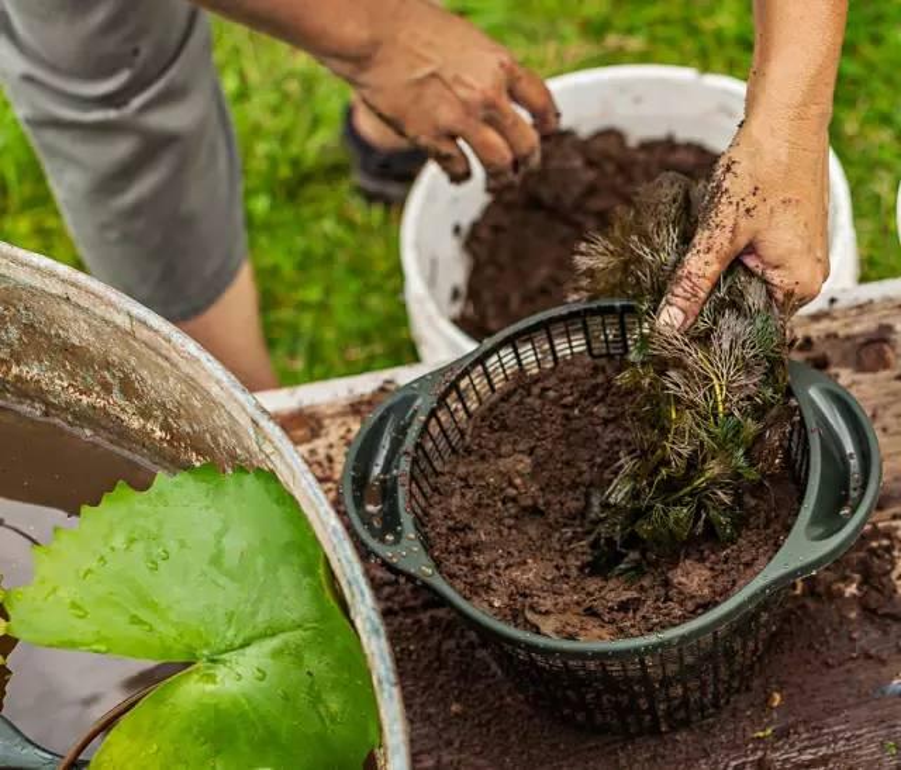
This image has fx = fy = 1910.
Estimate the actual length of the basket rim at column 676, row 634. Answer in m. About 0.242 metres, I think.
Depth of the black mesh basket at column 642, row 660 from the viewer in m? It's roughly 0.888 metres from the lens.
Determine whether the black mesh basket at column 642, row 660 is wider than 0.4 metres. no
